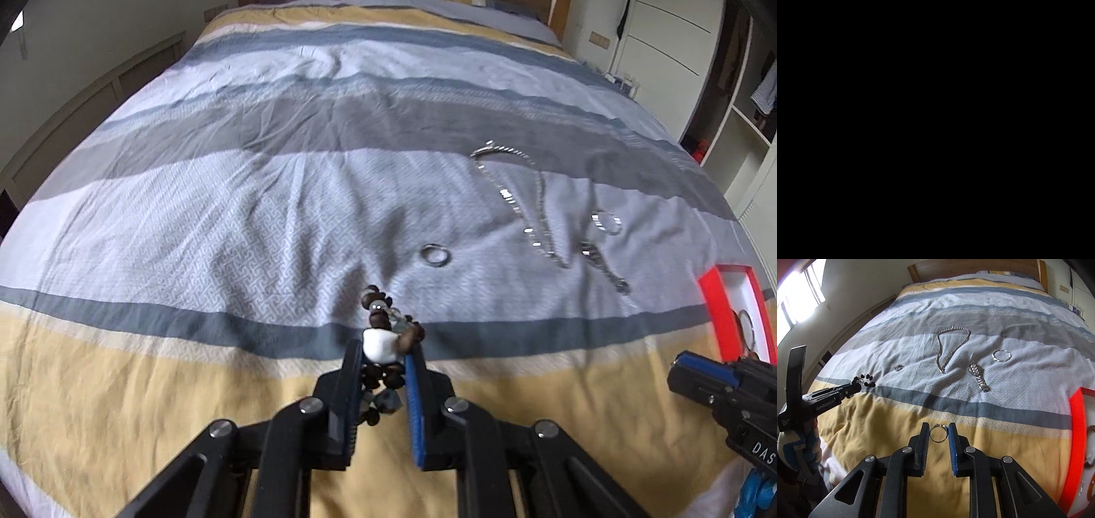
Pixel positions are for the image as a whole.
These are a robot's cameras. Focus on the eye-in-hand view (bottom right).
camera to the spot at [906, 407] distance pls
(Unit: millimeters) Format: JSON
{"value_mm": 200}
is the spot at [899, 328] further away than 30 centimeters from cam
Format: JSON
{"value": true}
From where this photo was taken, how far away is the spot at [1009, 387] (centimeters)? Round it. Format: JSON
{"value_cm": 17}
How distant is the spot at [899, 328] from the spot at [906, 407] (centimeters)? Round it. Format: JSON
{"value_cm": 38}
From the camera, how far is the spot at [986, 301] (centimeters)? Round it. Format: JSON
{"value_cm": 41}
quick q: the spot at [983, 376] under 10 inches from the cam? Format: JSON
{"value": true}
